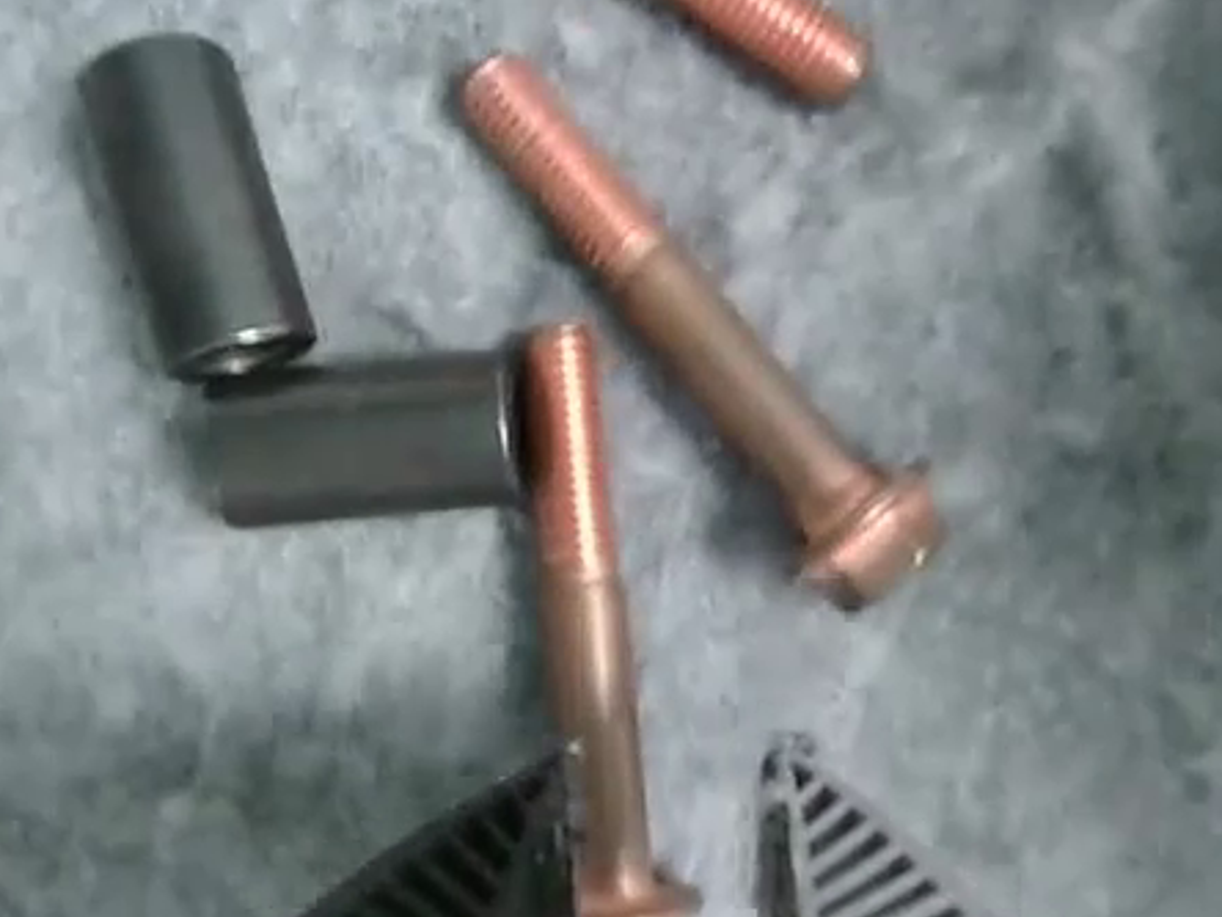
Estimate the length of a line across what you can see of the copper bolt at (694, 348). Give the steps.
Physical span ≈ 7.4 cm
Opposite edges: (465, 109), (907, 570)
Apparent span = √((907 − 465)² + (570 − 109)²) = 639 px
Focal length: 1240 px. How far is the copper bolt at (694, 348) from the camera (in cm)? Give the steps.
Depth = focal length × physical span ÷ apparent span = 1240 × 7.4 ÷ 639 = 14.4 cm
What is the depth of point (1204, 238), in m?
0.143
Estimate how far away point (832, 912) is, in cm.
10.0
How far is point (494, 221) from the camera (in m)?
0.147
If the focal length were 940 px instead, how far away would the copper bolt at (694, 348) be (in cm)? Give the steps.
Depth = focal length × physical span ÷ apparent span = 940 × 7.4 ÷ 639 = 10.9 cm
